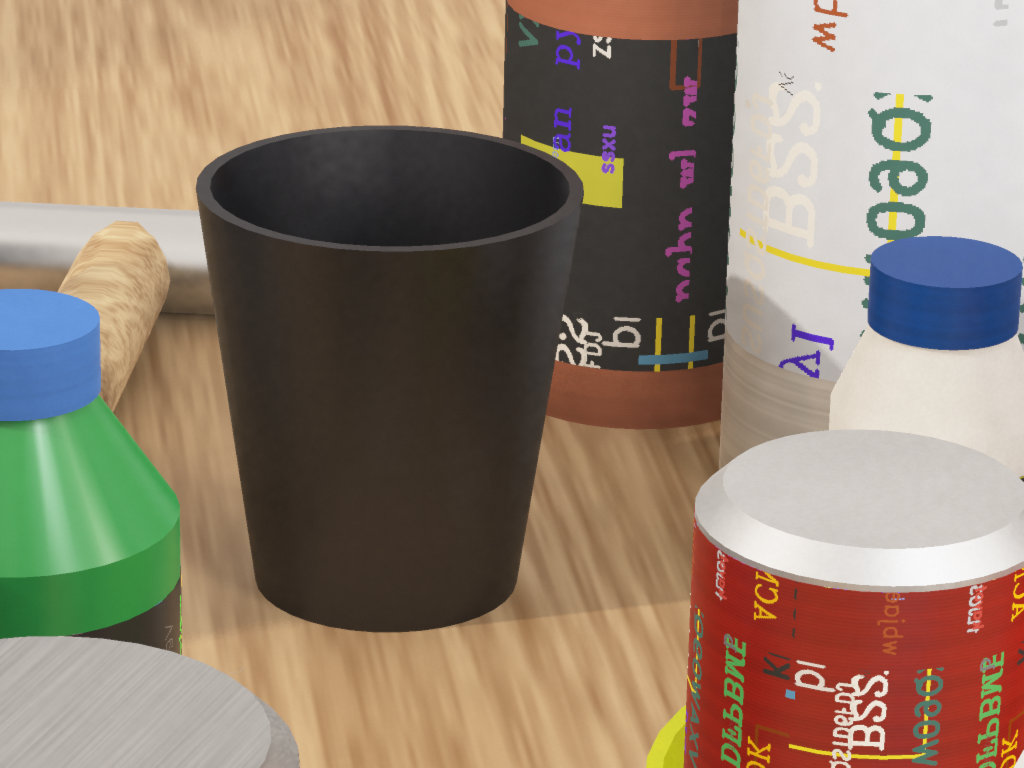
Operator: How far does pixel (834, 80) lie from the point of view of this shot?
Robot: I'd say 86.5 cm.
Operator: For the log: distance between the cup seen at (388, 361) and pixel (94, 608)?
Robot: My estimate is 14.9 cm.
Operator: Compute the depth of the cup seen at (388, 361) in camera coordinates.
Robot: Somewhere near 82.4 cm.
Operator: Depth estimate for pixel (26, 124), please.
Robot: Maybe 117.4 cm.
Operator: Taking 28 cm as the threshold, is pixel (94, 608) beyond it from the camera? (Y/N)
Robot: Y.
